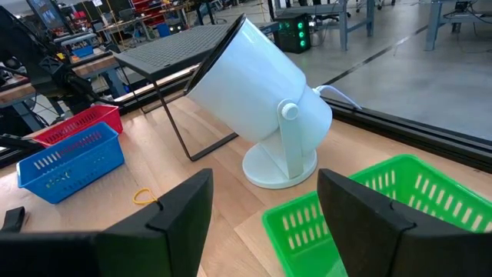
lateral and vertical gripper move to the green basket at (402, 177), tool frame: right: 138 mm, then down: 62 mm
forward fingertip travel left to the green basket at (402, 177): 112 mm
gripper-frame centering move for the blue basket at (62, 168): left: 294 mm, then down: 124 mm
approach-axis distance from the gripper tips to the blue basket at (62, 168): 245 mm
